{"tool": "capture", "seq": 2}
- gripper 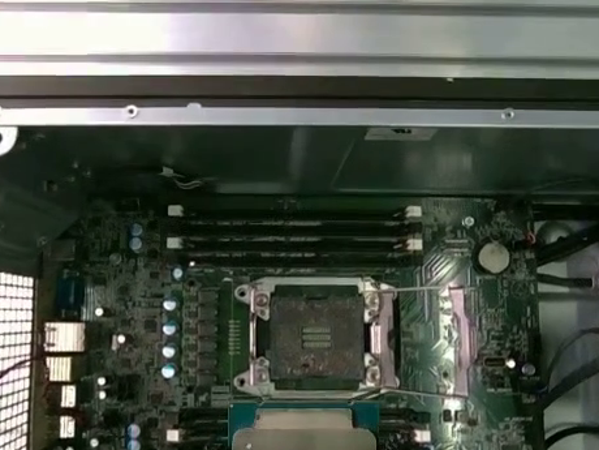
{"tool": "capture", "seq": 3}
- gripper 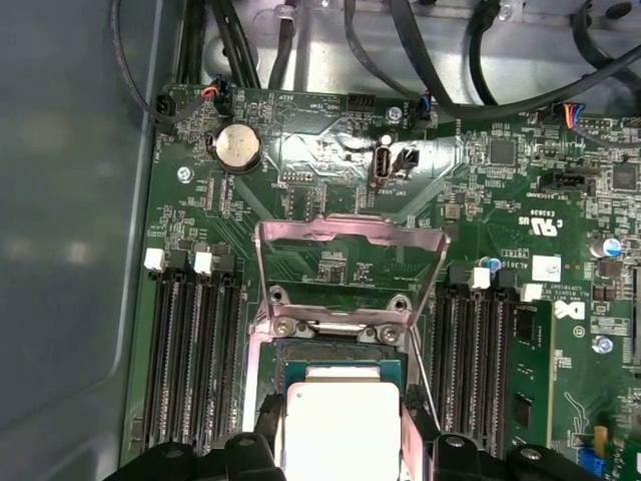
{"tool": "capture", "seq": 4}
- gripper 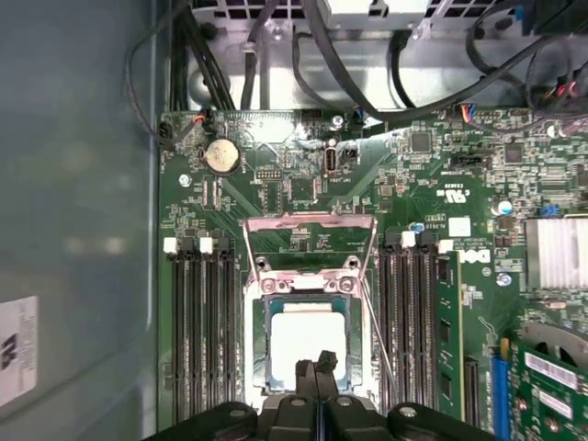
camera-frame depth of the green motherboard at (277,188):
226 millimeters
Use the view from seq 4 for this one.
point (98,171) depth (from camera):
160 millimeters
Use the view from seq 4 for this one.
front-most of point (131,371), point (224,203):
Point (131,371)
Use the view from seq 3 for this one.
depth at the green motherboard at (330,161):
186 millimeters
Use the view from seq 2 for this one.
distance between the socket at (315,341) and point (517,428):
140 millimeters
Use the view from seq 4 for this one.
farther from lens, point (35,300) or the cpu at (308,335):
The cpu at (308,335)
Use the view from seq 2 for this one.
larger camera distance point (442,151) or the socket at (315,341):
The socket at (315,341)
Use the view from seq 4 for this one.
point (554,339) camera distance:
176 millimeters
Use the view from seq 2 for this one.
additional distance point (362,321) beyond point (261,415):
177 millimeters
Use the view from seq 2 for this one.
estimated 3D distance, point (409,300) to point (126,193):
194 millimeters
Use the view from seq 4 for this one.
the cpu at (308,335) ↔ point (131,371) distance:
98 millimeters
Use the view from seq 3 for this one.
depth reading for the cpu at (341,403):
149 millimeters
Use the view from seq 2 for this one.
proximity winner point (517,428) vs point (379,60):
Point (517,428)
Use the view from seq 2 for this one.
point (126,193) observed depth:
328 millimeters
